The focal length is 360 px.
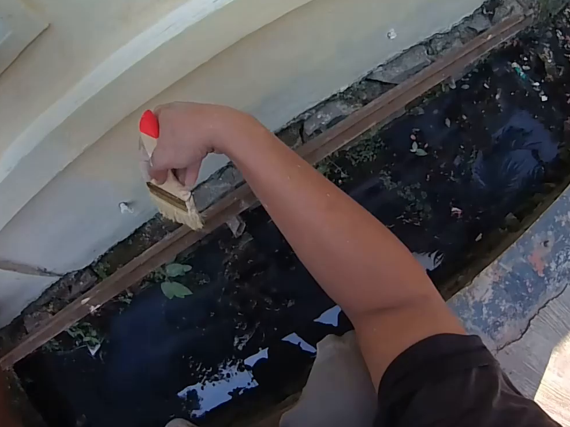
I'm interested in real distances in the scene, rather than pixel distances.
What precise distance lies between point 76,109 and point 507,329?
772mm

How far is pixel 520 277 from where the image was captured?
561mm

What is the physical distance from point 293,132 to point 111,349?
86.2 centimetres

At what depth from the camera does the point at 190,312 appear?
96.7cm

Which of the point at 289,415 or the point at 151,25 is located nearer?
the point at 289,415

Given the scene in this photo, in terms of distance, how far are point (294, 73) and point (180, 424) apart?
0.702 metres

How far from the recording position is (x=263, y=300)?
94.0 cm

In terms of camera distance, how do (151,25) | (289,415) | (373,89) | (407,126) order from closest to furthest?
(289,415), (151,25), (373,89), (407,126)

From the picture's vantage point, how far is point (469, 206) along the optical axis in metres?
0.880

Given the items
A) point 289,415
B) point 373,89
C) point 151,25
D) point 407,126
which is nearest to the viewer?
point 289,415

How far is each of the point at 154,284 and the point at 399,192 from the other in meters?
0.730

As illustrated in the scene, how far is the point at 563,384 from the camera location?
484 mm

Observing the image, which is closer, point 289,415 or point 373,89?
point 289,415

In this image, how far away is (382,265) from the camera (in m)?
0.274

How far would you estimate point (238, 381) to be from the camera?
902 mm

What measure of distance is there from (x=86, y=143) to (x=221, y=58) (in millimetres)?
224

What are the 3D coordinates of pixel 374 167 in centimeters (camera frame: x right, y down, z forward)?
(24.5, -12.6, 95.2)

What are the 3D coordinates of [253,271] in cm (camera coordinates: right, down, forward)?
(-8.5, 15.7, 95.4)

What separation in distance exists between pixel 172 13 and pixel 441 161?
0.807 metres

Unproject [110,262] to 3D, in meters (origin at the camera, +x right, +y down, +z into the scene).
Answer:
(-0.441, 0.133, 0.818)

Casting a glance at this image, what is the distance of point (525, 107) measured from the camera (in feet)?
2.911

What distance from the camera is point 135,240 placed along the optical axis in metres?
0.815
